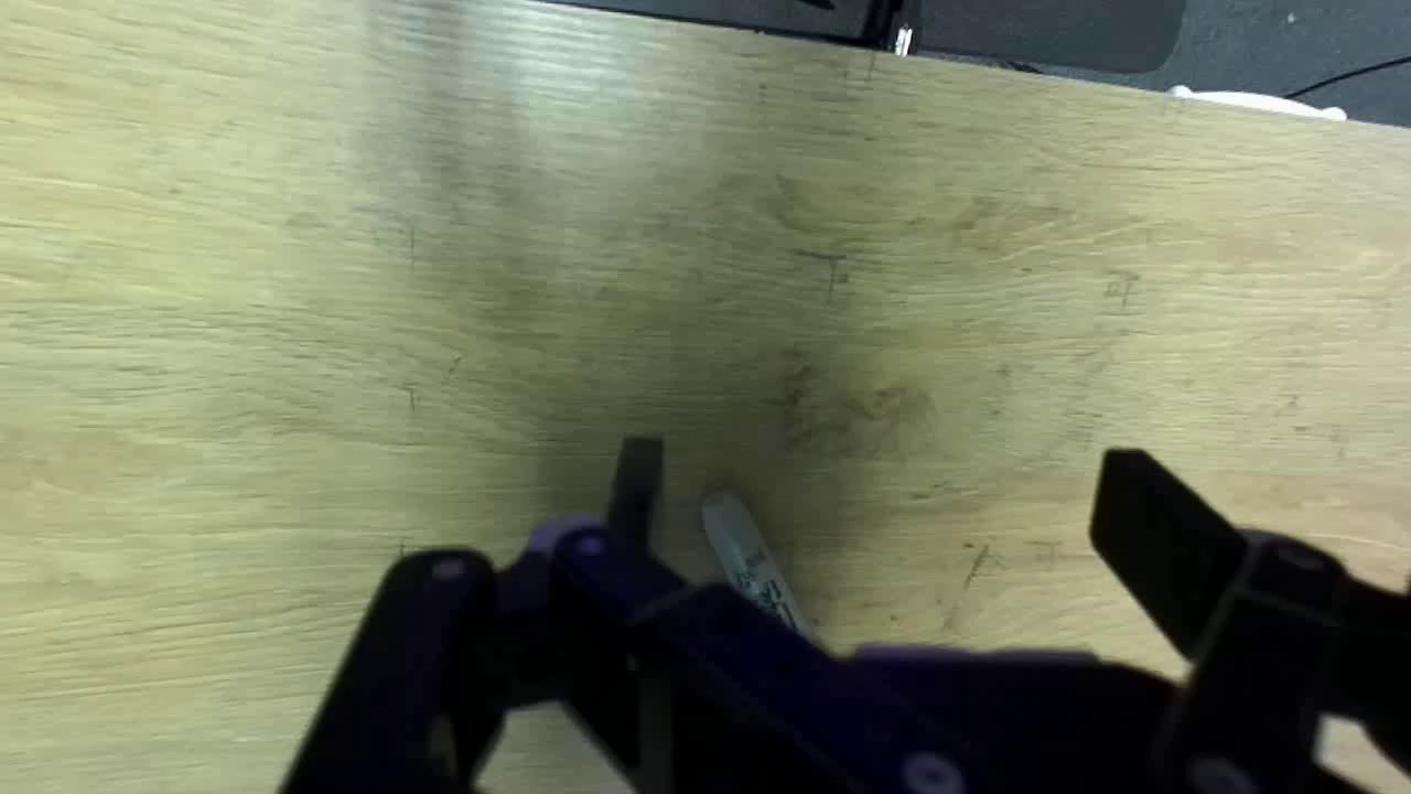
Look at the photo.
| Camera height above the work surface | 292 millimetres |
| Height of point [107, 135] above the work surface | 0 millimetres |
